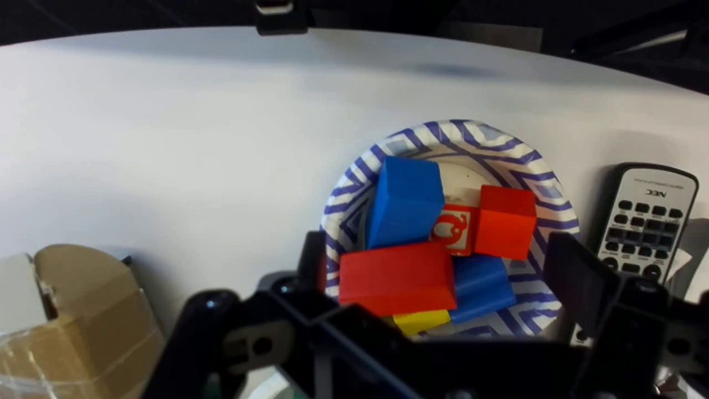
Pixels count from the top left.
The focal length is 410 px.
Is it false that the taped cardboard box at (85, 356) sits right of the photo's centre? -> Yes.
If this photo were mirrored left-to-right, would the remote appear on the right or left of the long red rectangular block at (395, 277)? -> Left.
If you cut the photo in half but wanted to keep the remote, which half would you keep, right or left? -> Right.
Which way should I slide the picture under the crop box to centre the red-orange cube at (508, 208), right or left? -> Left.
